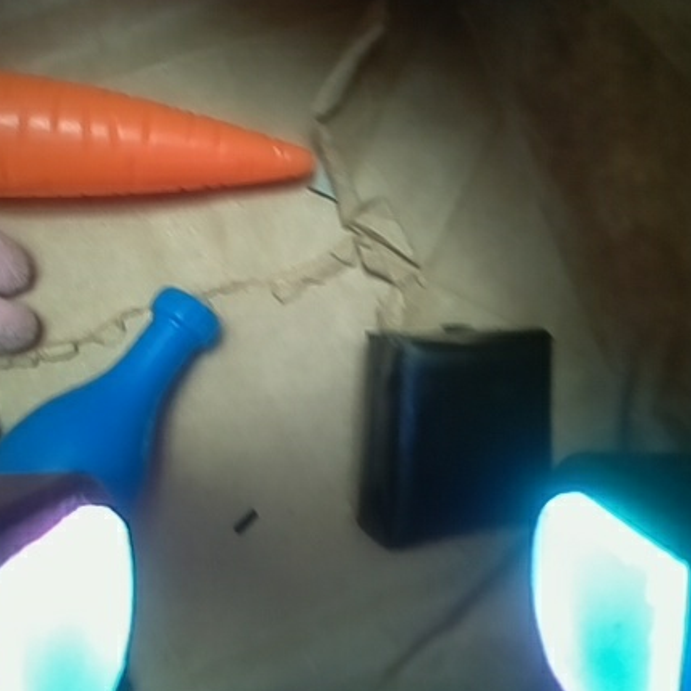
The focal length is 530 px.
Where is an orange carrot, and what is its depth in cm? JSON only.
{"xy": [87, 134], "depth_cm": 11.6}
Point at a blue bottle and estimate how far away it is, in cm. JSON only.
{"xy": [87, 417], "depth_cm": 11.0}
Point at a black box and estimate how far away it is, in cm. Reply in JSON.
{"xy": [453, 431], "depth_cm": 11.3}
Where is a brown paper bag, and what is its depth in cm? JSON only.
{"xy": [302, 24], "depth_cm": 13.8}
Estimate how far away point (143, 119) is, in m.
0.119
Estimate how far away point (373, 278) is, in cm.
14.1
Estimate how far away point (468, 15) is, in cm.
13.9
